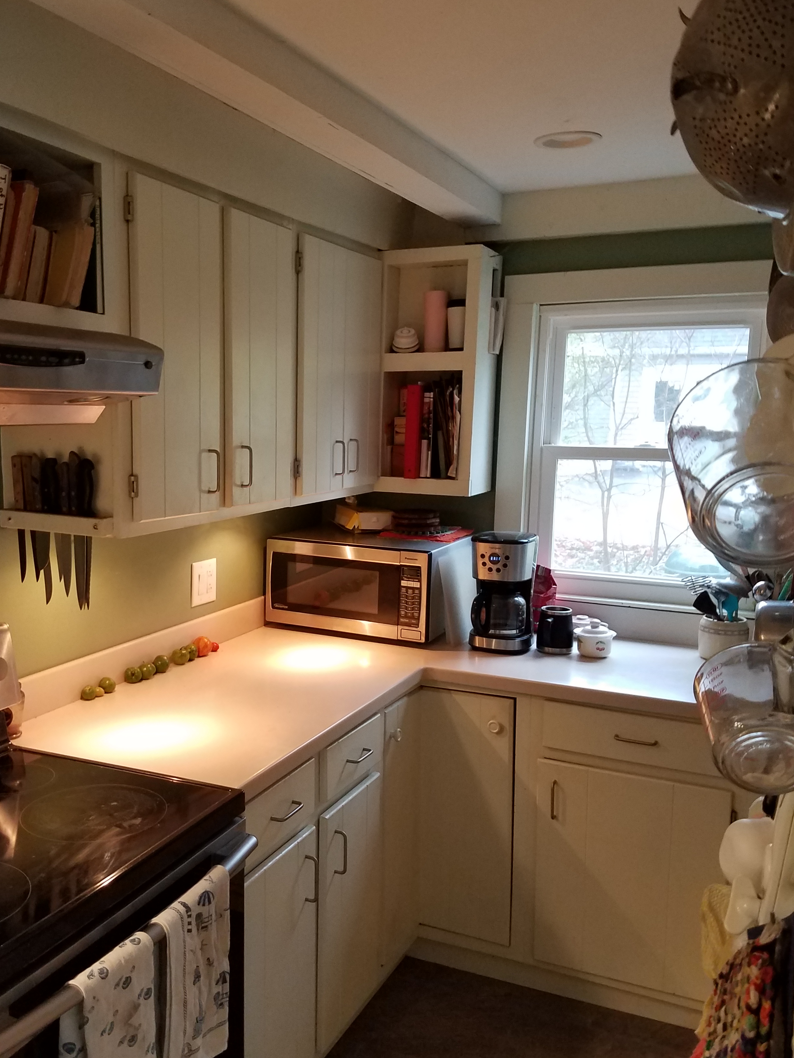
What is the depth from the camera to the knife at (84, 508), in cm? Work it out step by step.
Edges: (86, 457), (81, 607)
Real size parallel to the image plane ≈ 31.1 cm
Size in pixels = √((86 - 81)² + (607 - 457)²) = 150 px
Focal length ≈ 980 px
Distance = focal length · real size / size in pixels = 980 · 31.1 / 150 = 203.2 cm
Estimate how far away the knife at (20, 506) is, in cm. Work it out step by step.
Edges: (16, 455), (24, 579)
Real size parallel to the image plane ≈ 26.9 cm
Size in pixels = √((24 - 16)² + (579 - 455)²) = 124 px
Distance = focal length · real size / size in pixels = 980 · 26.9 / 124 = 212.6 cm
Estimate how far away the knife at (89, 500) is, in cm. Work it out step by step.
Edges: (87, 457), (87, 609)
Real size parallel to the image plane ≈ 32.5 cm
Size in pixels = 609 - 457 = 152 px
Distance = focal length · real size / size in pixels = 980 · 32.5 / 152 = 209.5 cm
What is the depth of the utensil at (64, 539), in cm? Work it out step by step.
Edges: (67, 461), (66, 596)
Real size parallel to the image plane ≈ 29.2 cm
Size in pixels = √((67 - 66)² + (596 - 461)²) = 135 px
Distance = focal length · real size / size in pixels = 980 · 29.2 / 135 = 212.0 cm
